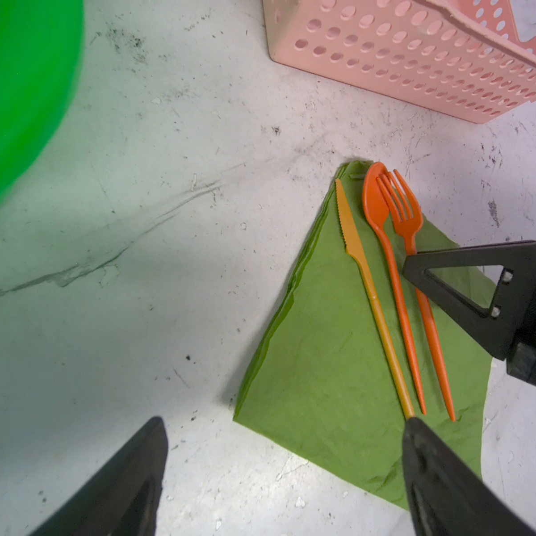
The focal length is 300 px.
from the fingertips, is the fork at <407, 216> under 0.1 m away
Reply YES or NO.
NO
